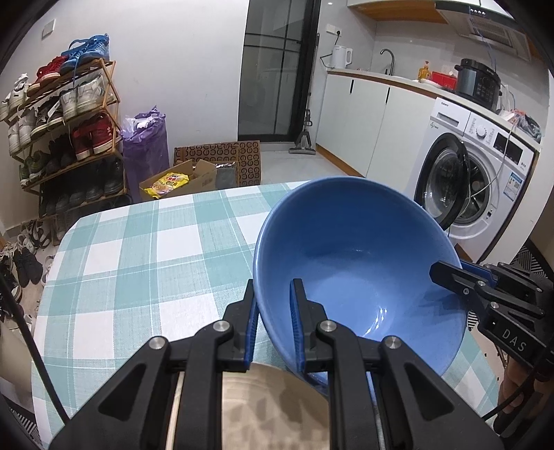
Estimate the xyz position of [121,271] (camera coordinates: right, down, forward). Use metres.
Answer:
(-0.239, 0.066, 0.262)

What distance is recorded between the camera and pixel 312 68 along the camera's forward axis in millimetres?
1484

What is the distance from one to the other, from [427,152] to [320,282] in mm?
1103

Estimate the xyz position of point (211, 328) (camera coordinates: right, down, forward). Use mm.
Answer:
(-25, 38, 73)

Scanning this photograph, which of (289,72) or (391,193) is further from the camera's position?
(289,72)

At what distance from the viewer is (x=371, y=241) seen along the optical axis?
0.608 feet

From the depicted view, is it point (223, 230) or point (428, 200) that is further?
point (428, 200)

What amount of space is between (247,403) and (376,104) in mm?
1645

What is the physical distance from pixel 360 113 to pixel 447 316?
165.4 cm

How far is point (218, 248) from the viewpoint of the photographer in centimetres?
32.9

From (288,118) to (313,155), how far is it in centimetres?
43.8

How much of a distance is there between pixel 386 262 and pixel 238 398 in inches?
7.72

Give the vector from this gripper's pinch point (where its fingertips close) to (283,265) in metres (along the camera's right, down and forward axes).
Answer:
(0.006, -0.009, 0.020)

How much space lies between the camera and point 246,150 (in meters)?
1.141

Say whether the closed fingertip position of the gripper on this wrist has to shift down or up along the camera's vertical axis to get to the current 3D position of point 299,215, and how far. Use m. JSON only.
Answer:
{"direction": "up", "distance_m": 0.045}

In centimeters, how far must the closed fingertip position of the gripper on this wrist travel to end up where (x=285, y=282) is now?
2.4

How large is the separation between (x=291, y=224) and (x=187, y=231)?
0.256 m

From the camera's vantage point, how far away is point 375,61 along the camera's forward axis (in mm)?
1468

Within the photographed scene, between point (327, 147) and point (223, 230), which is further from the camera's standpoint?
point (327, 147)

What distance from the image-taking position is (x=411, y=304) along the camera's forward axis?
149 millimetres

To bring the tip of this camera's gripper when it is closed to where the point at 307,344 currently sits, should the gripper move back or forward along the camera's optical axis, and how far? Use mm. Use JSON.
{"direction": "back", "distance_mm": 61}

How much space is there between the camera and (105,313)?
0.669 feet

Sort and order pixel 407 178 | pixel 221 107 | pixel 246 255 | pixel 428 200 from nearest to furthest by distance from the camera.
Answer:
pixel 246 255, pixel 428 200, pixel 221 107, pixel 407 178

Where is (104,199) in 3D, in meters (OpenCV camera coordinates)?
(-0.810, -0.142, 0.757)

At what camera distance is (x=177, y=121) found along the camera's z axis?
0.918 meters

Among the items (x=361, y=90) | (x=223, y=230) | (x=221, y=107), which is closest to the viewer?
(x=223, y=230)

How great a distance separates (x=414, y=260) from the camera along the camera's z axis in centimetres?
16.0
